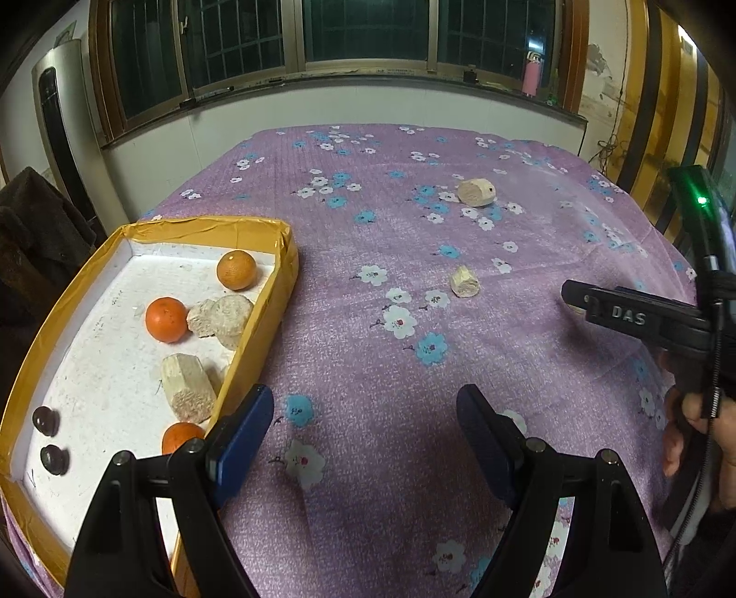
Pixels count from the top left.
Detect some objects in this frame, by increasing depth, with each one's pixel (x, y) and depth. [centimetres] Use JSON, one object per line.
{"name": "beige root vegetable chunk", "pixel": [189, 393], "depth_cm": 12.5}
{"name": "beige root vegetable chunk", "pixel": [229, 315], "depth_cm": 15.7}
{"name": "beige root vegetable chunk", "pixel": [198, 319], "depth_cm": 16.6}
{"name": "beige root vegetable chunk", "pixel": [464, 283], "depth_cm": 19.4}
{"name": "beige root vegetable chunk", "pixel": [474, 192], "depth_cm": 27.6}

